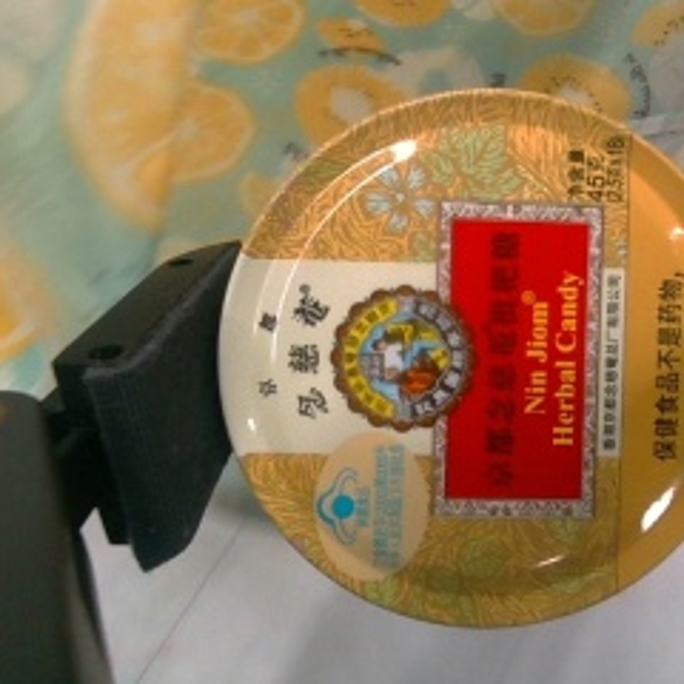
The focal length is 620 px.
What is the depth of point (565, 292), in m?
0.073
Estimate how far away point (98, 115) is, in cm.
23.1
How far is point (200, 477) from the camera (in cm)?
7.6
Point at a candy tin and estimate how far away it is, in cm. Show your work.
Position in the image: (488, 354)
Opposite edges: (485, 92), (485, 625)
Size in pixels = 625 − 92 = 533 px
Real size ≈ 6.4 cm
Depth = focal length × real size ÷ size in pixels = 620 × 6.4 ÷ 533 = 7.4 cm
